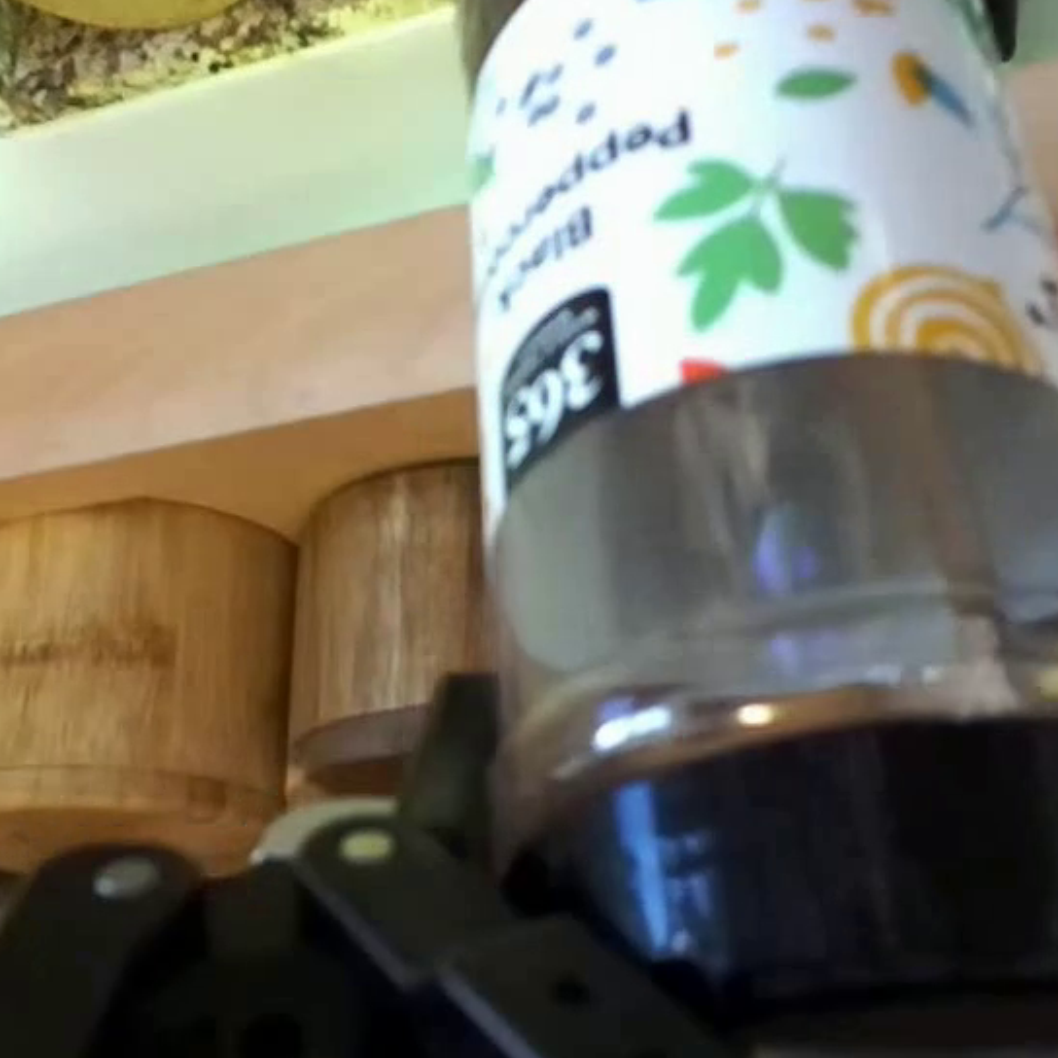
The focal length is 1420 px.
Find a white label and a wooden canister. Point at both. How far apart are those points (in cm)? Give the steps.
White label: pixel (755, 203), depth ~ 14.0 cm
Wooden canister: pixel (107, 714), depth ~ 30.0 cm
Offset in the image plane ~ 12.7 cm
Depth offset = 30.0 - 14.0 = 16.0 cm
Total distance = sqrt(offset in the image plane**2 + depth offset**2) = sqrt(12.7**2 + 16.0**2) = 20.4 cm
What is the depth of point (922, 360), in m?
0.132
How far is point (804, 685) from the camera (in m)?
0.116
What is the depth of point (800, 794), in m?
0.112
